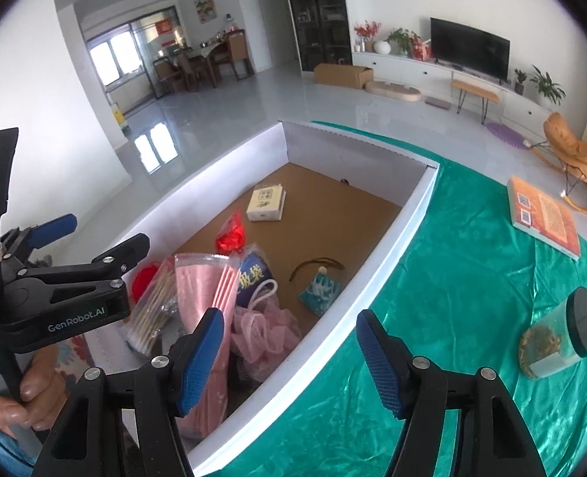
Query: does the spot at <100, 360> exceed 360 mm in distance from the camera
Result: No
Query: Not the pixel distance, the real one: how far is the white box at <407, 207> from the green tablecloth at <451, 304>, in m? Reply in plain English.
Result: From the white box at <407, 207> to the green tablecloth at <451, 304> it is 0.142 m.
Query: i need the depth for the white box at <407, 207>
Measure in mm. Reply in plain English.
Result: The white box at <407, 207> appears at a camera distance of 245 mm.
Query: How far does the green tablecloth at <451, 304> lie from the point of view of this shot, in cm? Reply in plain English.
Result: The camera sees the green tablecloth at <451, 304> at a depth of 26.3 cm.
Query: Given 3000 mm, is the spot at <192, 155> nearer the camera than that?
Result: Yes
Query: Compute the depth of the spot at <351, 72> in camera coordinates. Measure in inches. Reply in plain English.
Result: The camera sees the spot at <351, 72> at a depth of 86.8 in.
